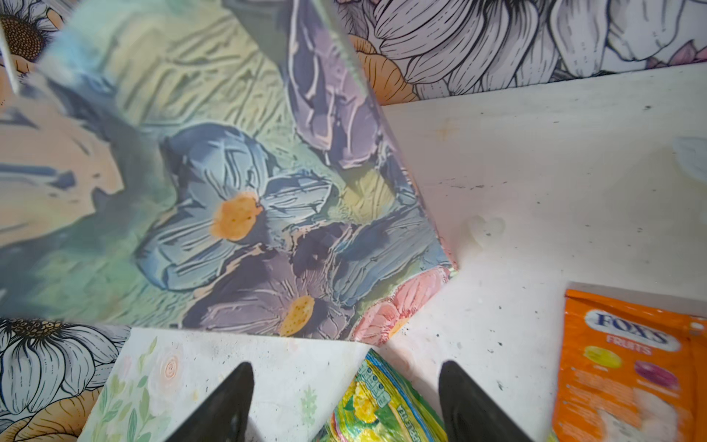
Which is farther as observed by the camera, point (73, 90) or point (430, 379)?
point (430, 379)

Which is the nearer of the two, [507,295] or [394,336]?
[507,295]

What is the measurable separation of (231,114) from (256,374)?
32.2 cm

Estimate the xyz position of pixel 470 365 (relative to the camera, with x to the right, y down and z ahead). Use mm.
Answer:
(108, 111, 218)

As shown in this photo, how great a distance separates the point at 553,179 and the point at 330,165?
24.6cm

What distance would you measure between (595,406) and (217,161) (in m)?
0.254

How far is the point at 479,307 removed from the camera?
229 mm

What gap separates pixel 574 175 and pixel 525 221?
0.058 metres

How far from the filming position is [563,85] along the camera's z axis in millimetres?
263

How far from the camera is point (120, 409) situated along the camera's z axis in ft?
1.371

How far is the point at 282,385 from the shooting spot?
0.294 meters

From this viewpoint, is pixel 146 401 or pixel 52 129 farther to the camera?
pixel 146 401

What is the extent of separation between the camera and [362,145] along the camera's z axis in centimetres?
10.2

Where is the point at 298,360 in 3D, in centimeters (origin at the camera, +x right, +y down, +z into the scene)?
(-5.8, 14.5, 29.6)

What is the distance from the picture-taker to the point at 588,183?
223 millimetres

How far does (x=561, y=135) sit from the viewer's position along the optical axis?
9.76 inches

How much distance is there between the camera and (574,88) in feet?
0.844
